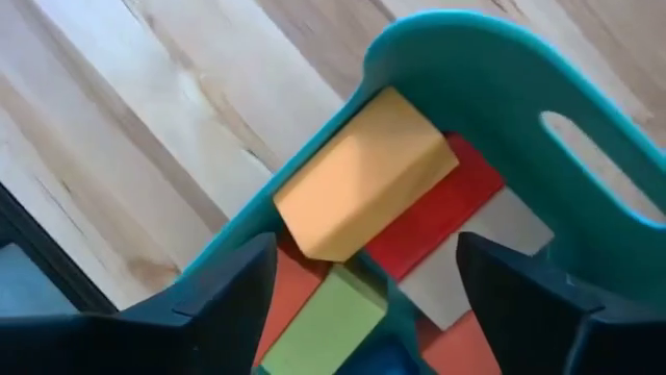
1. The red block seen at (442, 208) left or right of gripper?
A) left
B) right
B
2. relative to the green block seen at (328, 324), is the red block seen at (442, 208) left or right in the picture?
A) right
B) left
A
3. Relative to the yellow-orange block seen at (363, 188), where is the green block seen at (328, 324) along the camera's left/right, up/down and forward/back axes?
A) left by 1.4 centimetres / down by 6.2 centimetres / forward by 3.1 centimetres
B) left by 1.4 centimetres / up by 6.2 centimetres / forward by 3.1 centimetres
A
4. Compared to the red block seen at (442, 208), is the green block seen at (328, 324) down or up on screen?
A) down
B) up
A
